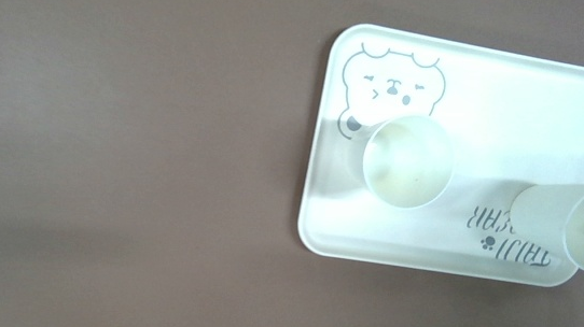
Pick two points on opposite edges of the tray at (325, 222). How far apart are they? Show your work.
True span ≈ 22.4 cm
Edge pixels: (436, 270), (468, 45)
Span in the image = √((468 - 436)² + (270 - 45)²) = 227 px
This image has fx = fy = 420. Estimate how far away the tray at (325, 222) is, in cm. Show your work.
Distance = focal length × true span / span in the image = 420 × 22.4 / 227 = 41.4 cm
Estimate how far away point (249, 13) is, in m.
0.381
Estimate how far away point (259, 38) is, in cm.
38.6
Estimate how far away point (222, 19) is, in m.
0.381
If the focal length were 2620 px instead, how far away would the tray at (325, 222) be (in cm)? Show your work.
Distance = focal length × true span / span in the image = 2620 × 22.4 / 227 = 258.5 cm
